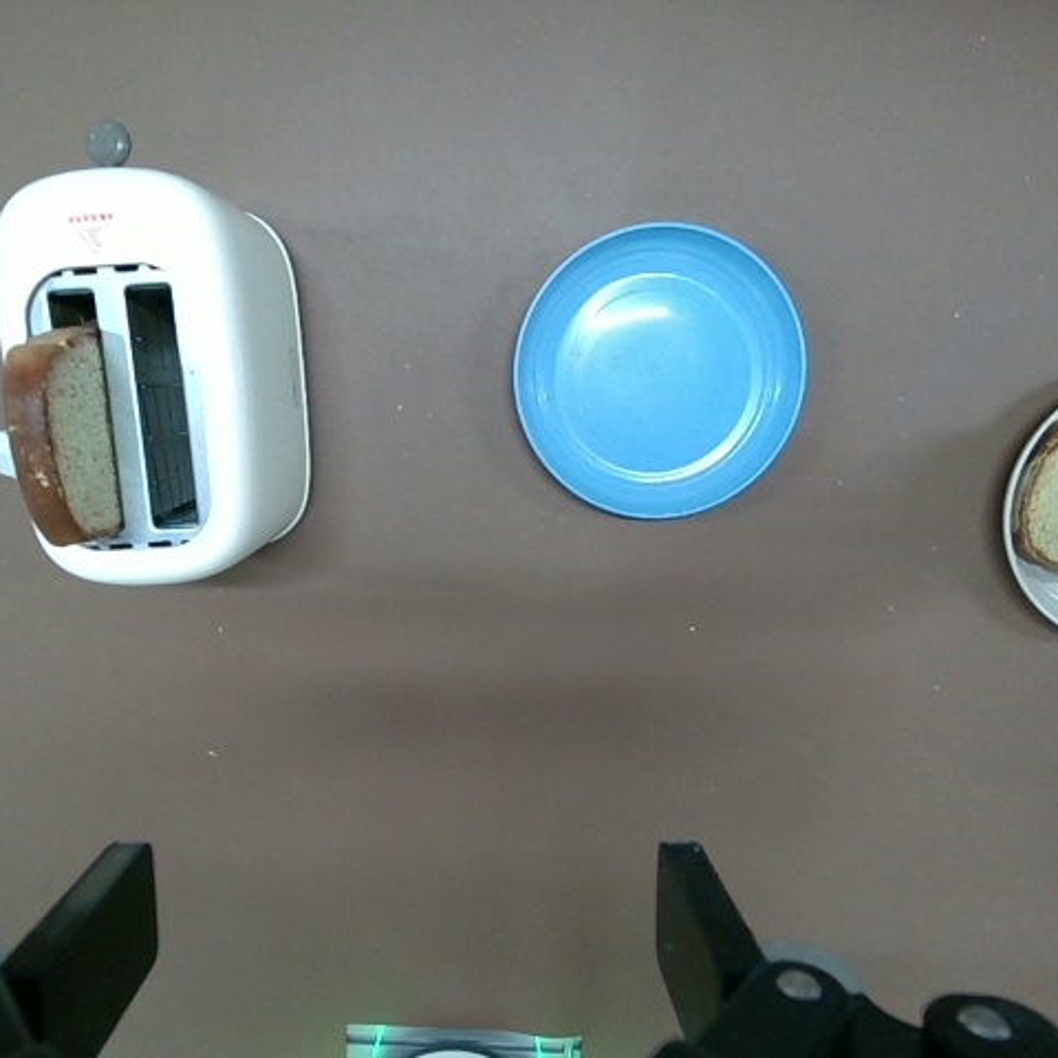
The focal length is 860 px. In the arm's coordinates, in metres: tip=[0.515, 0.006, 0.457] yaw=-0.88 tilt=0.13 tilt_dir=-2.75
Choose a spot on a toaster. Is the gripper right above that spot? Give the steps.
Toaster: pixel (179, 276)
Where the gripper would land: (472, 489)
Error right in the picture ≈ -0.145 m
Error up in the picture ≈ 0.139 m
Picture right, in the arm's axes = (cos(yaw), sin(yaw)) = (cos(-0.88), sin(-0.88)) = (0.637, -0.771)
Picture up, in the arm's axes = (-sin(yaw), cos(yaw)) = (0.771, 0.637)
Move = error right * picture right + error up * picture up = -0.145 * (0.637, -0.771) + 0.139 * (0.771, 0.637) = (0.015, 0.200) m
Target = tip + move = (0.515, 0.006) + (0.015, 0.200) = (0.530, 0.206) m
Distance to move = sqrt(0.015^2 + 0.200^2) = 0.201 m
Lined up (within 0.02 m)? 0.201 >= 0.02, so no
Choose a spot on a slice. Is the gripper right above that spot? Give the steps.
Slice: pixel (56, 386)
Where the gripper would land: (472, 489)
Error right in the picture ≈ -0.188 m
Error up in the picture ≈ 0.087 m
Picture right, in the arm's axes = (cos(yaw), sin(yaw)) = (cos(-0.88), sin(-0.88)) = (0.637, -0.771)
Picture up, in the arm's axes = (-sin(yaw), cos(yaw)) = (0.771, 0.637)
Move = error right * picture right + error up * picture up = -0.188 * (0.637, -0.771) + 0.087 * (0.771, 0.637) = (-0.053, 0.200) m
Target = tip + move = (0.515, 0.006) + (-0.053, 0.200) = (0.462, 0.206) m
Distance to move = sqrt((-0.053)^2 + 0.200^2) = 0.207 m
Lined up (within 0.02 m)? 0.207 >= 0.02, so no
